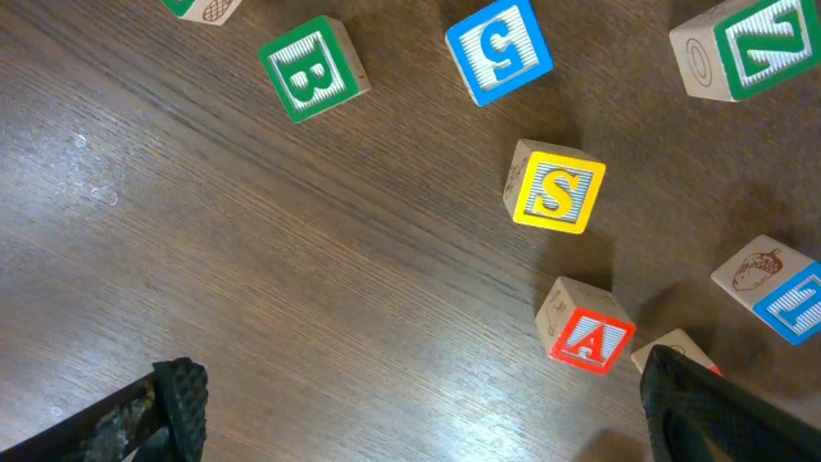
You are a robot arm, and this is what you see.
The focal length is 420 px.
**By how much should the gripper move forward to bring its tips level with the green-faced wooden cube at (748, 44)?
[A] 120 millimeters
[B] 43 millimeters
[C] 85 millimeters
[D] 60 millimeters**
[C] 85 millimeters

**Robot, is the small block at (683, 339) under 86 millimeters from your finger tips?
[A] No
[B] Yes**
[A] No

**Quick one: depth of the yellow-faced block at (557, 173)?
[A] 162 millimeters
[B] 102 millimeters**
[A] 162 millimeters

**Tell me the horizontal and vertical moves to align the end effector with the yellow-faced block at (557, 173).
[A] 58 millimeters left, 21 millimeters down
[B] 58 millimeters right, 21 millimeters down
[C] 58 millimeters left, 21 millimeters up
[D] 58 millimeters right, 21 millimeters up**
[D] 58 millimeters right, 21 millimeters up

**L/R offset to the green-faced wooden cube at (748, 44) from the tips?
[A] 116 millimeters left
[B] 116 millimeters right**
[B] 116 millimeters right

**What vertical offset, in the gripper frame, lies between the green-faced wooden cube at (748, 44) and the gripper's approach axis?
[A] 68 millimeters down
[B] 68 millimeters up**
[B] 68 millimeters up

